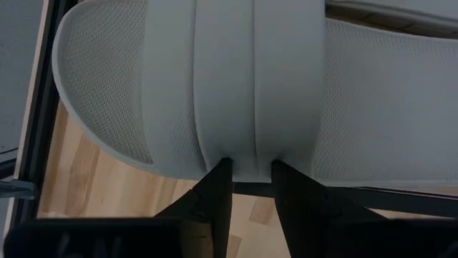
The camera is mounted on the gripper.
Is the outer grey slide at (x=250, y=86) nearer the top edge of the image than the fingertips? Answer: yes
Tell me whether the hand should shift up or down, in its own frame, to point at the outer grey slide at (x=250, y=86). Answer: up
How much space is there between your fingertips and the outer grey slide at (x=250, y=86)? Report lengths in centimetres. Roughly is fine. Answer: 4
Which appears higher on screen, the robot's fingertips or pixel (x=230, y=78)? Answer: pixel (x=230, y=78)
